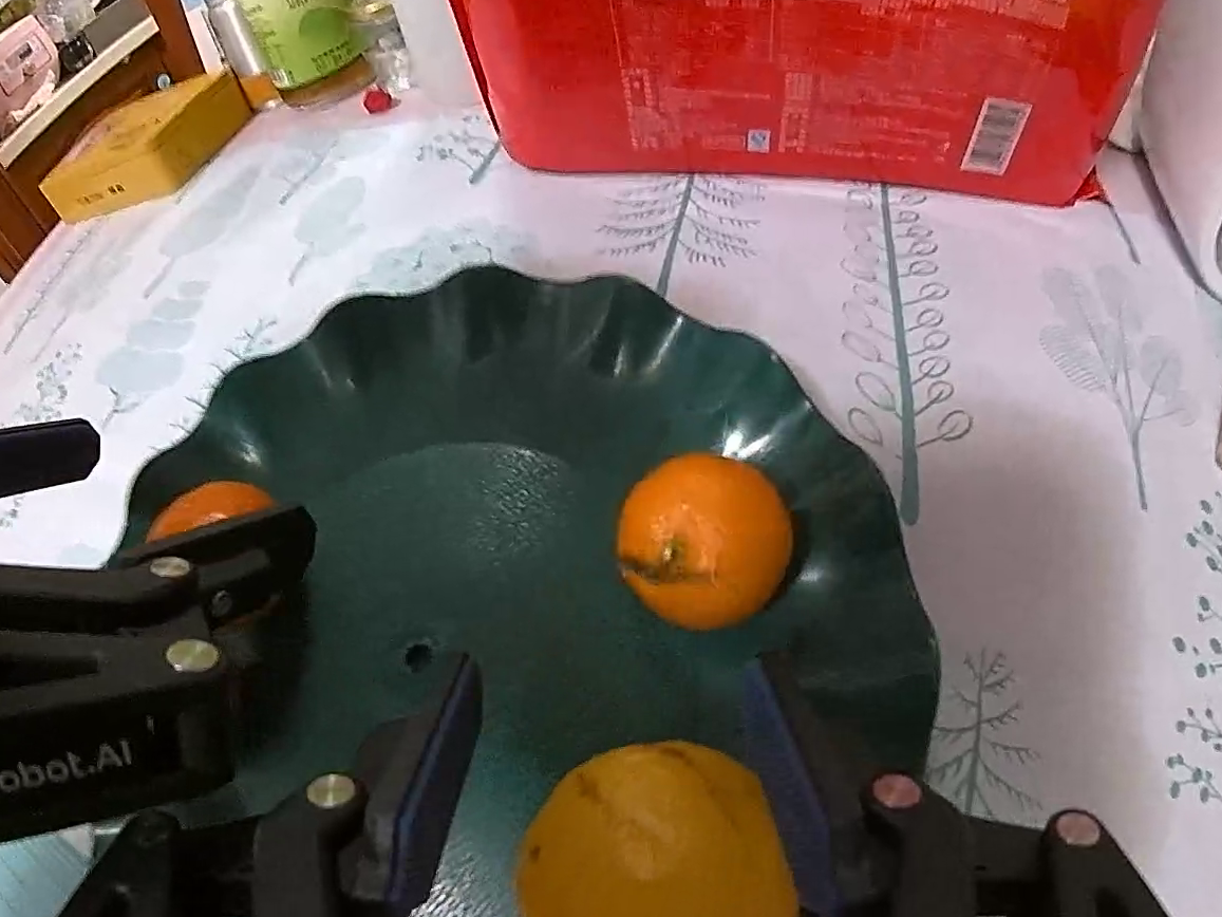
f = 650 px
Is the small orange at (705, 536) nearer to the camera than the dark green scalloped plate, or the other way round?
small orange
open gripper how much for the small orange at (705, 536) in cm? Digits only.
3.9
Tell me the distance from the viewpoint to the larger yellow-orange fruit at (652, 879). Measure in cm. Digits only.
8.9
